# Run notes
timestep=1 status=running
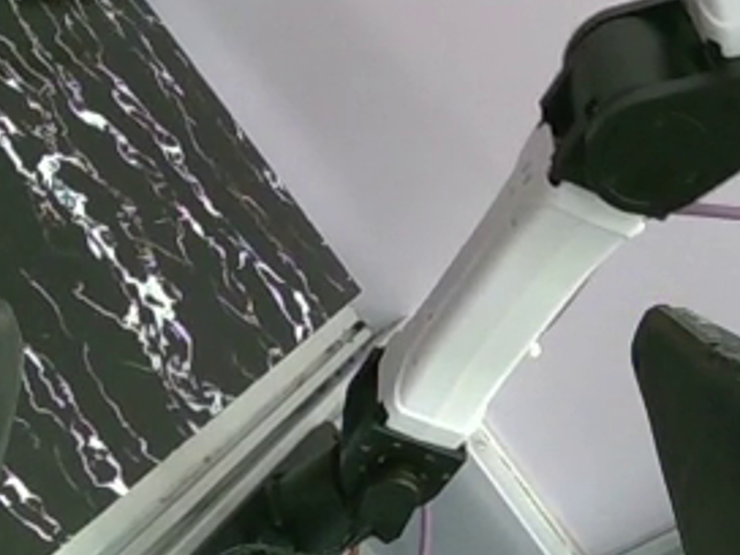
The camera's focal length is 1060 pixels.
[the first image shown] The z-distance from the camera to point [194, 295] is 77.6 cm.
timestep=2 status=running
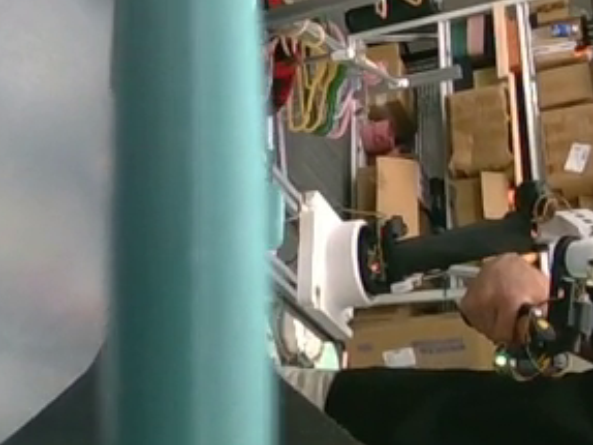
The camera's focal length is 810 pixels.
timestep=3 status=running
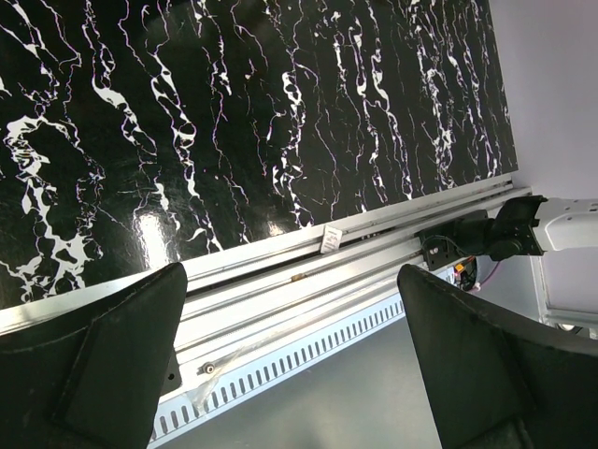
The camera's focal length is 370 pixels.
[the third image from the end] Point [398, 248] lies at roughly 96.8 cm from the camera.
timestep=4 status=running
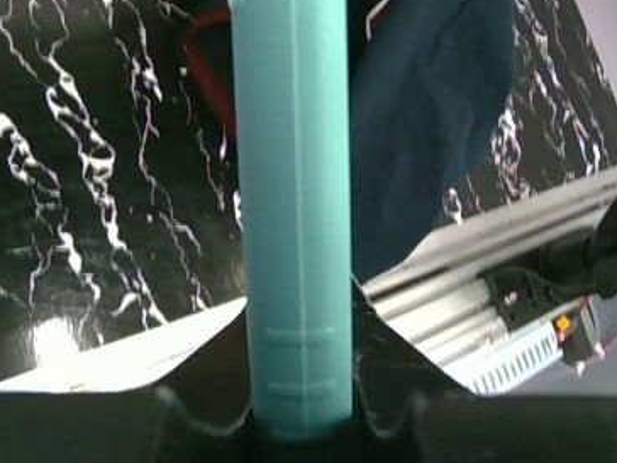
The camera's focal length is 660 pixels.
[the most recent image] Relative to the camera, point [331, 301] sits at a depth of 6.9 cm.
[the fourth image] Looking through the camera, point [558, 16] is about 87.3 cm away.
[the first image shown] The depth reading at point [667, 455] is 14.0 cm.
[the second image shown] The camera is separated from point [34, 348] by 56.8 cm.
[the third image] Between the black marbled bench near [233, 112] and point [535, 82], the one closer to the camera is the black marbled bench near [233, 112].
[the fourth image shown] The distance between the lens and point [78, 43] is 51.0 cm.
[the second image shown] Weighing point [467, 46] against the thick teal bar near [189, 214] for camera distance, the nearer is the thick teal bar near [189, 214].
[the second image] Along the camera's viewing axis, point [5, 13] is 57.8 cm out.
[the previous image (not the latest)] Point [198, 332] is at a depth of 38.7 cm.
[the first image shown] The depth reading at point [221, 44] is 96.9 cm.
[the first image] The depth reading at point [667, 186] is 48.3 cm.
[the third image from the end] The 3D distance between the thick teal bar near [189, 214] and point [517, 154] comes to 398.9 cm.
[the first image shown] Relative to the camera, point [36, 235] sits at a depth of 68.6 cm.
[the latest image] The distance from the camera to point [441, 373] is 9.0 cm.
